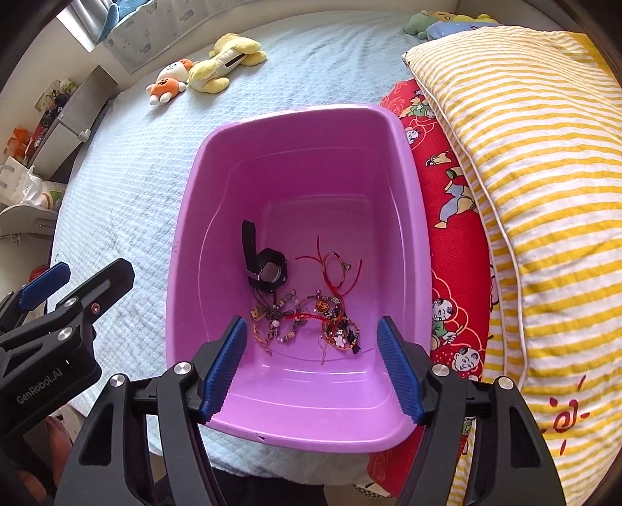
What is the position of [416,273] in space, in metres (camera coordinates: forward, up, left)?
(0.185, -0.016, -0.087)

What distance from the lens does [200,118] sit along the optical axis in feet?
1.759

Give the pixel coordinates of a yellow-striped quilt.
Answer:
[544, 175]

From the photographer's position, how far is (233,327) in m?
0.103

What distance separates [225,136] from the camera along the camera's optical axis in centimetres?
27.6

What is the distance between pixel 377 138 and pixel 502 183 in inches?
7.44

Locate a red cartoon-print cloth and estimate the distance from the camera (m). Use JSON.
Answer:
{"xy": [451, 218], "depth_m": 0.185}

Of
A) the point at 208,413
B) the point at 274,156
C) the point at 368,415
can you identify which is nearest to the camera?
the point at 208,413

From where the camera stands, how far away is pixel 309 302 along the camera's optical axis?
0.379 metres

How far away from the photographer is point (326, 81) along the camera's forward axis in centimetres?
49.9

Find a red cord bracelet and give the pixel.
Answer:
(334, 269)

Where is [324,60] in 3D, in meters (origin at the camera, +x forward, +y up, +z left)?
(0.530, 0.560, -0.038)

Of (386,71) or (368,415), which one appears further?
(386,71)

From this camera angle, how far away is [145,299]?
16.74 inches

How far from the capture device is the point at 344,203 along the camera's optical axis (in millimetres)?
411

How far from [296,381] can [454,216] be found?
1.051 feet

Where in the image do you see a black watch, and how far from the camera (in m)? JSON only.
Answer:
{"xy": [264, 265], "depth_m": 0.356}

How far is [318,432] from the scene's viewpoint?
173mm

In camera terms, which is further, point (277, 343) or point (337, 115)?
point (277, 343)

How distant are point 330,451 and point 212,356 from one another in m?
0.162
